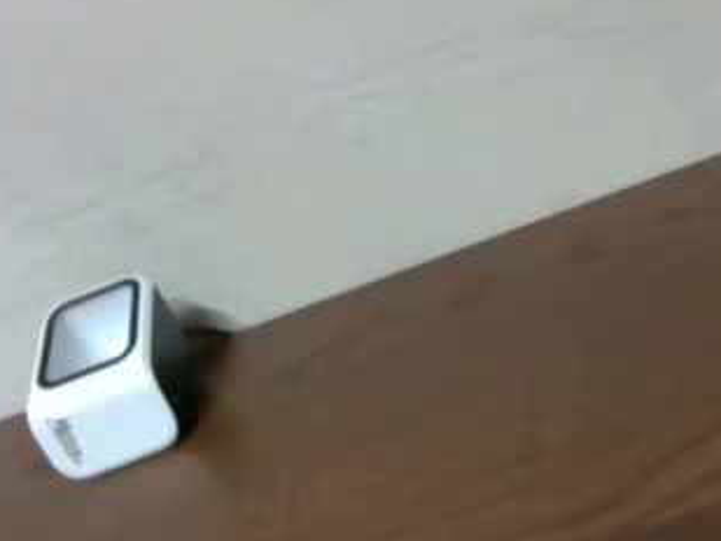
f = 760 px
- Along the viewing direction, how far away is the point at [661, 402]?
A: 34.8 cm
B: 17.8 cm
- A: 34.8 cm
- how much farther is the point at [122, 462] compared to the point at [645, 397]
A: 11.3 cm
B: 24.9 cm
C: 7.6 cm
D: 16.7 cm
- D: 16.7 cm
- I want to know how far the point at [439, 362] is from the camera.
A: 69.5 cm
B: 46.9 cm
- B: 46.9 cm
- How far is the point at [409, 341] from me, looking through this camera?
A: 14.1 cm
B: 21.7 cm
C: 33.2 cm
D: 51.0 cm
- D: 51.0 cm
- For this image, is the point at [542, 22] less than 30 cm away from the camera?
A: No
B: Yes
- A: No
- Report the depth value at the point at [192, 52].
A: 14.7 cm
B: 56.7 cm
C: 7.5 cm
D: 28.9 cm
- B: 56.7 cm
